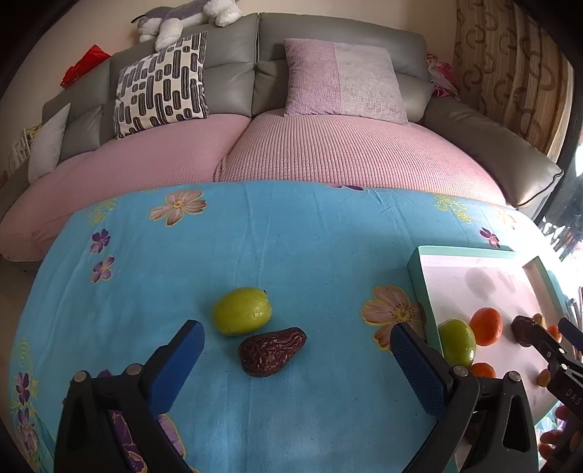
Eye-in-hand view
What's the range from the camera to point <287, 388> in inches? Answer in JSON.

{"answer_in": 5.9}

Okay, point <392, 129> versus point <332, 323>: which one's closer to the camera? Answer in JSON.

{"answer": "point <332, 323>"}

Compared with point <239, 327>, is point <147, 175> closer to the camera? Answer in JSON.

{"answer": false}

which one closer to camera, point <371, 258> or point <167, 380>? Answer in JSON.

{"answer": "point <167, 380>"}

